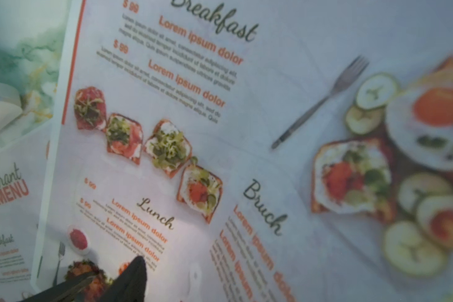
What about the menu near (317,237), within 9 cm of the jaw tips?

yes

